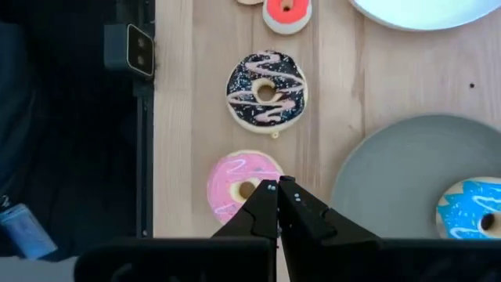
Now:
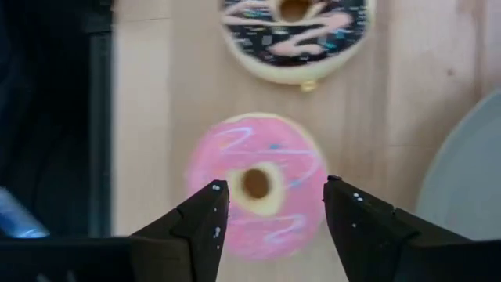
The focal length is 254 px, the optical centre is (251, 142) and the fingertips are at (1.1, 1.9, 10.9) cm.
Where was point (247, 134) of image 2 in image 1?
[242, 163]
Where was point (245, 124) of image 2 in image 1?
[241, 157]
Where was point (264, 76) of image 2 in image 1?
[250, 129]
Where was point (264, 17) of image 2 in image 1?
[250, 100]
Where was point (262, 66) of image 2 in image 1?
[250, 125]
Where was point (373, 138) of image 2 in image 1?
[313, 162]
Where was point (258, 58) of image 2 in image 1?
[248, 121]
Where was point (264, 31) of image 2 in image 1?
[250, 108]
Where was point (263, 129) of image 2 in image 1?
[251, 160]
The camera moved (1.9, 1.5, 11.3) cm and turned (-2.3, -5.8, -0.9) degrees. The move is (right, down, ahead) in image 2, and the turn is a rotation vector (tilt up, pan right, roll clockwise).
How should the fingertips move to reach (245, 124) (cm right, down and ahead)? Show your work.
In image 1: (241, 157)
Lens distortion: small
With the camera's turn undone = (241, 157) rotated by (2.3, 5.8, 0.9) degrees = (267, 147)
Disparity in y = 147 - 124 = 23 px
Pixels from centre = 147 - 142 = 5 px
Depth = (focal length × move down - pixels from centre × move ahead) / disparity = (254 × 1.5 - 5 × 11.3) / 23 = (381 - 56.5) / 23 = 324.5 / 23 = 14.1 cm
Right of the camera = (x - centre x) × depth / focal length = (245 - 251) × 14.1 / 254 = -0.3 cm
Down from the camera = (y - centre y) × depth / focal length = (124 - 142) × 14.1 / 254 = -1.0 cm
From the fingertips = (right, down, depth) - fingertips = (-0.3, -1.0, 14.1) - (1.1, 1.9, 10.9) = (-1.4, -2.9, 3.2) cm
Would closing now pinch that exact spot? no
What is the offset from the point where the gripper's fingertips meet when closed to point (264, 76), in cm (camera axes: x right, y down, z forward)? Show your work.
In image 1: (250, 129)
Lens distortion: small
With the camera's turn undone = (250, 129) rotated by (2.3, 5.8, 0.9) degrees = (276, 119)
Disparity in y = 119 - 76 = 43 px
Pixels from centre = 119 - 142 = -23 px
Depth = (focal length × move down - pixels from centre × move ahead) / disparity = (254 × 1.5 - (-23) × 11.3) / 43 = (381 - (-259.9)) / 43 = 640.9 / 43 = 14.9 cm
Right of the camera = (x - centre x) × depth / focal length = (264 - 251) × 14.9 / 254 = 0.8 cm
Down from the camera = (y - centre y) × depth / focal length = (76 - 142) × 14.9 / 254 = -3.9 cm
From the fingertips = (right, down, depth) - fingertips = (0.8, -3.9, 14.9) - (1.1, 1.9, 10.9) = (-0.3, -5.8, 4.0) cm
Would closing now pinch that exact spot? no
